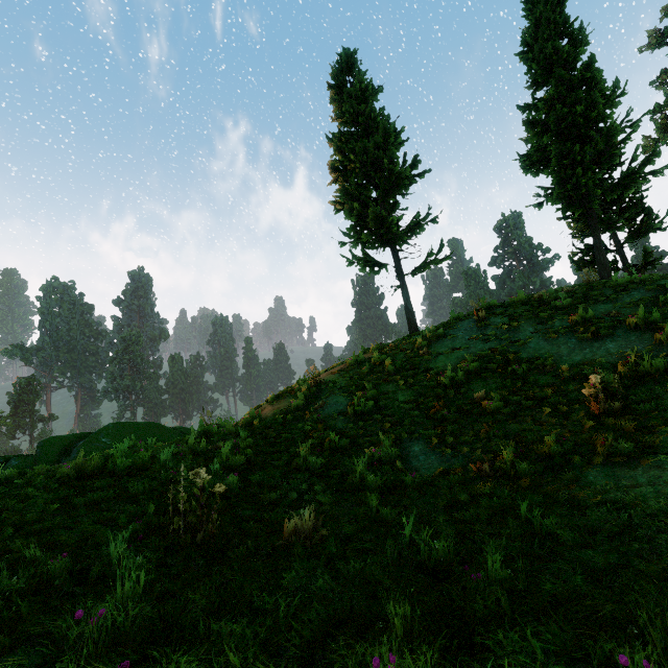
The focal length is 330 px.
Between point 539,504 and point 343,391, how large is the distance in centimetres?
687

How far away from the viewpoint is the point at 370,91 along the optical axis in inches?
685

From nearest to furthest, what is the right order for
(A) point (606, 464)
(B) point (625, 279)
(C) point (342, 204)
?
(A) point (606, 464) → (B) point (625, 279) → (C) point (342, 204)

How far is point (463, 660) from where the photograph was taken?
1.75 meters

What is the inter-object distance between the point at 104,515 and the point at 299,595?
3.23 meters

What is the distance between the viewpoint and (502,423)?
665 cm

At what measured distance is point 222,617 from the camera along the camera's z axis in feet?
6.64

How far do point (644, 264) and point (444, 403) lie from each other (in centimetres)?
1925

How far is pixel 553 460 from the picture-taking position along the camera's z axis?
466 cm

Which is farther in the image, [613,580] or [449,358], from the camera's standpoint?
[449,358]

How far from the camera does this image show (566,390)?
6.89 m

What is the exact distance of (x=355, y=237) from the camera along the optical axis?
16688mm

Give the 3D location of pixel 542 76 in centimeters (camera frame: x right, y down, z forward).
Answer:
(1053, -1301, 1689)

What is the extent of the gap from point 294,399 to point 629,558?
9420mm

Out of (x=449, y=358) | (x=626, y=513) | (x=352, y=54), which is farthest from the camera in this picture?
(x=352, y=54)

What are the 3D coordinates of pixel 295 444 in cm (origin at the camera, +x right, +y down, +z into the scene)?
(-85, 247, 749)

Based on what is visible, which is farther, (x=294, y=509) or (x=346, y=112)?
(x=346, y=112)

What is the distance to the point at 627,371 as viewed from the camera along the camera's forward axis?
6.55 m

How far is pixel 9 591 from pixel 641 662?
395 centimetres

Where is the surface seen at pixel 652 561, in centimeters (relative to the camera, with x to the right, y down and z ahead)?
(230, 164, 241)

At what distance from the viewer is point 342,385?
11.0 meters

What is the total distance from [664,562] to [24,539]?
5.72m
